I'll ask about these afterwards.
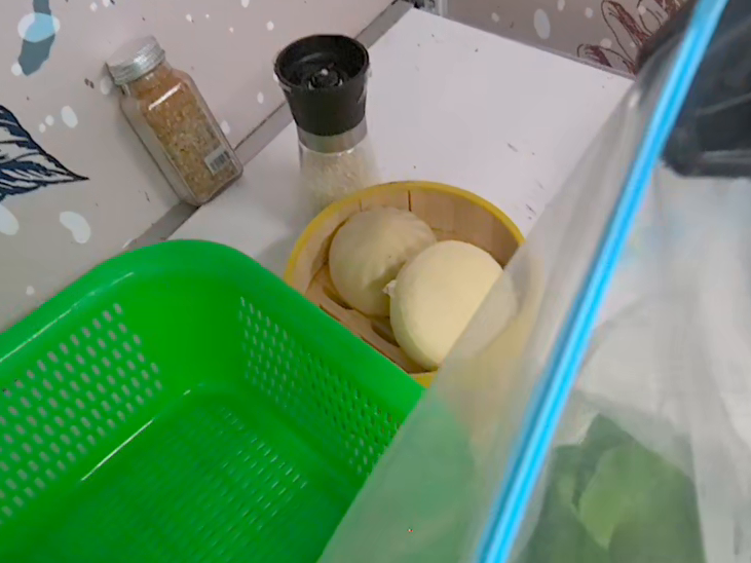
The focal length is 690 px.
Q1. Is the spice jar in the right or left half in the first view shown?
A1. left

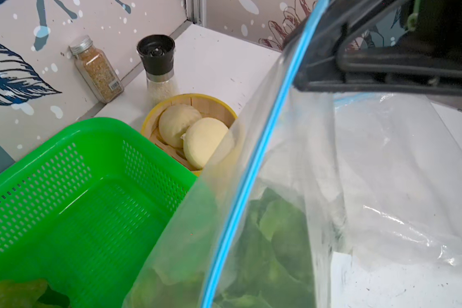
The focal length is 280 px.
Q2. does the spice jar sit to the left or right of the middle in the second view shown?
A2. left

